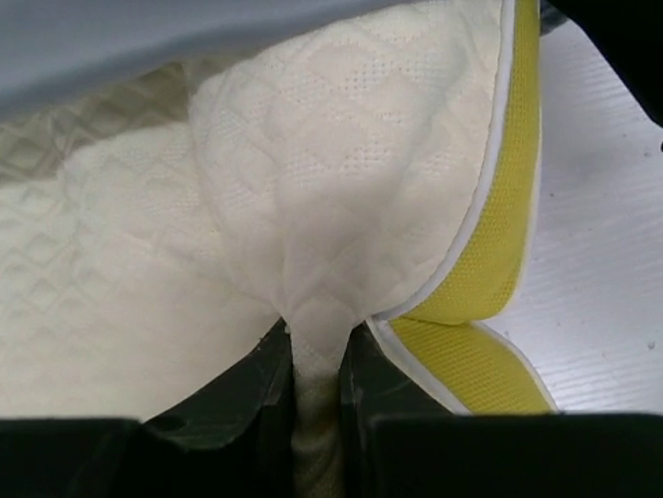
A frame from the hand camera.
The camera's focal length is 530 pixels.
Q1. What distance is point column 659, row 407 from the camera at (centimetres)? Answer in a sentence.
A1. Looking through the camera, point column 659, row 407 is about 25 centimetres away.

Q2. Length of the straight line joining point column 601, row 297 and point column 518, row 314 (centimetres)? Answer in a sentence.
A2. Measured in 3D, the distance from point column 601, row 297 to point column 518, row 314 is 4 centimetres.

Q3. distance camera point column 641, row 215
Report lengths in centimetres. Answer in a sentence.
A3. Relative to the camera, point column 641, row 215 sits at a depth of 24 centimetres.

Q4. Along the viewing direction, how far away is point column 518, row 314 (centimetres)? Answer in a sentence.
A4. The distance from the camera to point column 518, row 314 is 25 centimetres.

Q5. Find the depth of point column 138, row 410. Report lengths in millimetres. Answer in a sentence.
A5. Point column 138, row 410 sits 276 millimetres from the camera.

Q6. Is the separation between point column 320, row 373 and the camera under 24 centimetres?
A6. Yes

